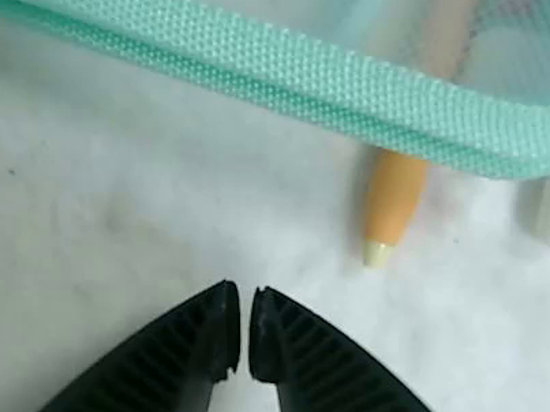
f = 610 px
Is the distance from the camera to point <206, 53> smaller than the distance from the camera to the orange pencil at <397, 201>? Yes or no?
yes

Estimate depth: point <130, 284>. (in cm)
14.2

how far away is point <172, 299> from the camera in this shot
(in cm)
14.2

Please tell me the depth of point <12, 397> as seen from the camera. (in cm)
13.3

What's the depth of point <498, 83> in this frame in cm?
14.6

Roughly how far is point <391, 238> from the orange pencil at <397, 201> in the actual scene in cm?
0.9

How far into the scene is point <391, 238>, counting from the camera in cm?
14.2

